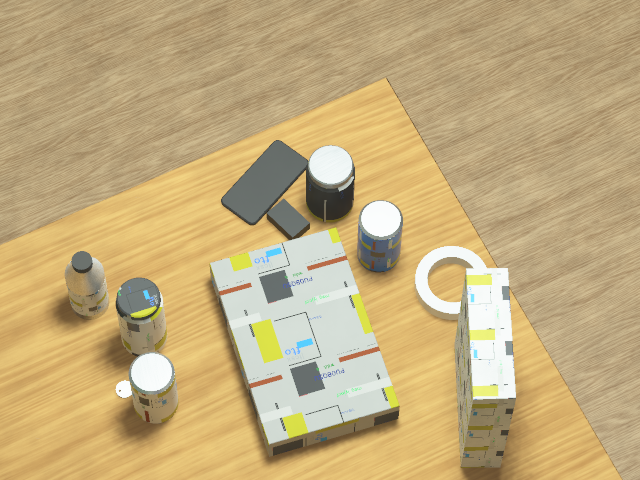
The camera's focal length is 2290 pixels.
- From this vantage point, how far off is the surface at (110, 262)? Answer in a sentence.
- By my estimate, the surface at (110, 262) is 3.49 m from the camera.
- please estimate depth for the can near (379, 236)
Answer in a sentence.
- The can near (379, 236) sits 3.37 m from the camera.
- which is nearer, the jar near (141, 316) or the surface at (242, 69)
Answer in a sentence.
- Measured from the camera, the closer of the jar near (141, 316) and the surface at (242, 69) is the jar near (141, 316).
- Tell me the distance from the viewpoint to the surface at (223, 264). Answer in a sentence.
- Along the camera's viewing axis, the surface at (223, 264) is 3.43 m out.
